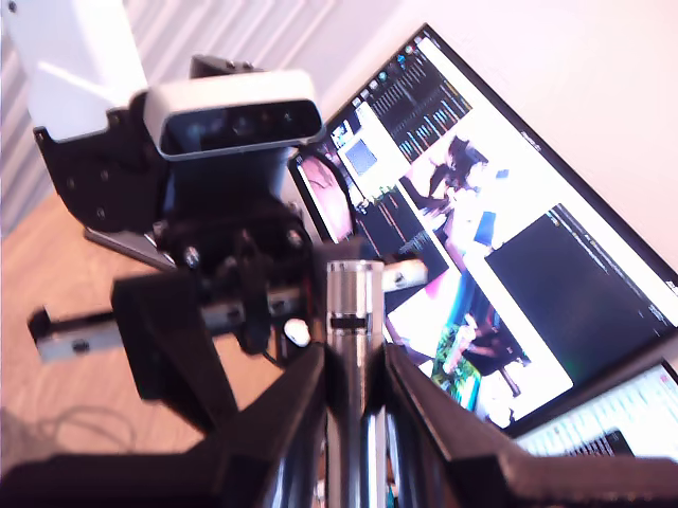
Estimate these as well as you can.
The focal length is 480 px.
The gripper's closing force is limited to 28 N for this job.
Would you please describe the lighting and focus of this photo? The photo is bright and overexposed in places, with a soft, slightly blurry look.
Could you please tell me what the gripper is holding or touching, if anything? A shiny silver metal cylinder.
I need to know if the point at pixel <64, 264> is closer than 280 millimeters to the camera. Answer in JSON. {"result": false}
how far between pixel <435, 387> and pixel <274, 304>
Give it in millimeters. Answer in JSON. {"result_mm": 136}
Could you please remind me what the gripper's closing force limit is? The closing force limit is 28 N.
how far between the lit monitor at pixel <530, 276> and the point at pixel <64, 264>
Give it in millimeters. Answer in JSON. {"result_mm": 581}
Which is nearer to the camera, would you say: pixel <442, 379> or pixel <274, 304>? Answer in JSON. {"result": "pixel <274, 304>"}
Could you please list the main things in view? There are lit screens showing several windows, a camera-like device on a black mount, dark gripper parts with a shiny metal cylinder, and a light brown surface.
